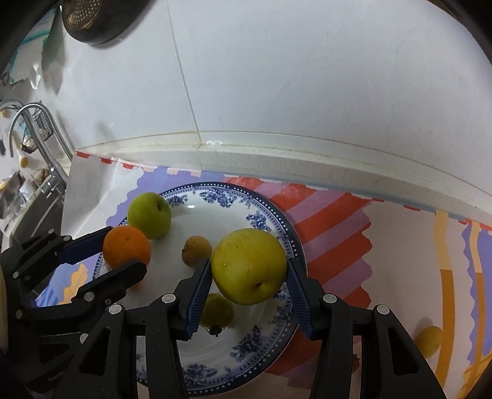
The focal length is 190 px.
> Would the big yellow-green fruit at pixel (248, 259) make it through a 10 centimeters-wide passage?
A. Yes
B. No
A
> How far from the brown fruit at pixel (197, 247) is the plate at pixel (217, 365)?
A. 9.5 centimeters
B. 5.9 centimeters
A
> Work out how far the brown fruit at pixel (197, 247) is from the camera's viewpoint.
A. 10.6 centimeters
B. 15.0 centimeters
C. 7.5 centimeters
B
